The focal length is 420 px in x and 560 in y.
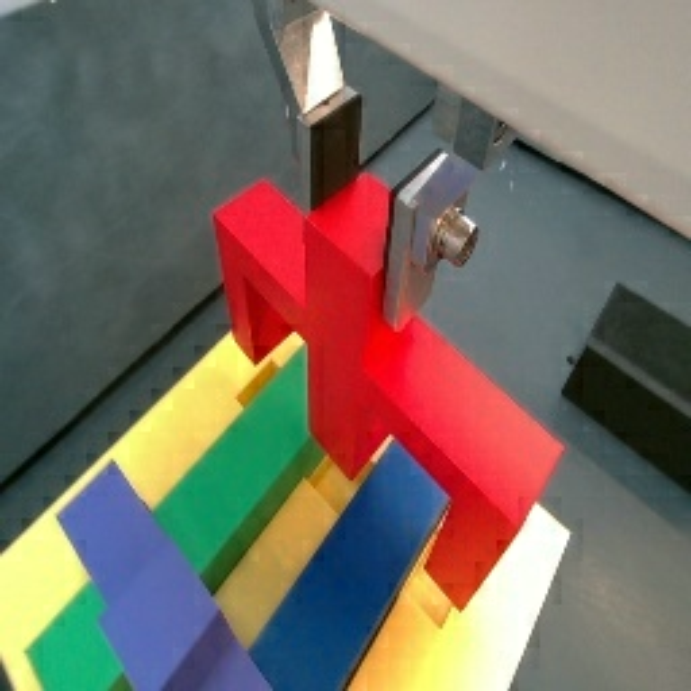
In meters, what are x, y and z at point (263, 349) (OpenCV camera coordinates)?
(-0.041, 0.000, 0.235)

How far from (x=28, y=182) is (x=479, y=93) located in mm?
353

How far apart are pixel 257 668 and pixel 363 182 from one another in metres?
0.15

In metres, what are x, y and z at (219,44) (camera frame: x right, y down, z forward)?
(-0.110, -0.213, 0.392)

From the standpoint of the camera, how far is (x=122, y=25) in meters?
0.34

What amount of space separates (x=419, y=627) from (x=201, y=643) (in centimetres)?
11.5

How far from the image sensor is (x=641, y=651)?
25.6cm

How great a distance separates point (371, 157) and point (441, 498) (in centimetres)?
36.9

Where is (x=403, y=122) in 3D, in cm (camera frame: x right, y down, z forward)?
(8.3, -21.2, 52.8)

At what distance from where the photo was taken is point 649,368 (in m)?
0.35

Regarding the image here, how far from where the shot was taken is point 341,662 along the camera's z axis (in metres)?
0.18

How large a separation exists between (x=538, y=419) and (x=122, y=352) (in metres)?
0.34

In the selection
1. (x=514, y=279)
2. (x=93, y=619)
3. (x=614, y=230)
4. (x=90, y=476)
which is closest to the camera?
(x=93, y=619)

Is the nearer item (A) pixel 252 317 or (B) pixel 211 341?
(A) pixel 252 317

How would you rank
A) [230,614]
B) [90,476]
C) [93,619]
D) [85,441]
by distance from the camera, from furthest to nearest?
[85,441], [90,476], [230,614], [93,619]

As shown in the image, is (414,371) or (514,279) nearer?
(414,371)

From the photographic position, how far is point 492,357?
0.36 meters

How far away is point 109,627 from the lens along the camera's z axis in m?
0.14

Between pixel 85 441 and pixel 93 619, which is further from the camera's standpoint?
pixel 85 441

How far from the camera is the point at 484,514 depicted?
0.442 ft

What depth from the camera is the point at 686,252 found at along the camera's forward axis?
432 millimetres

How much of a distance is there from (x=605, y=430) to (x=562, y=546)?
5.35 inches

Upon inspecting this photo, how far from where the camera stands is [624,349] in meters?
0.36
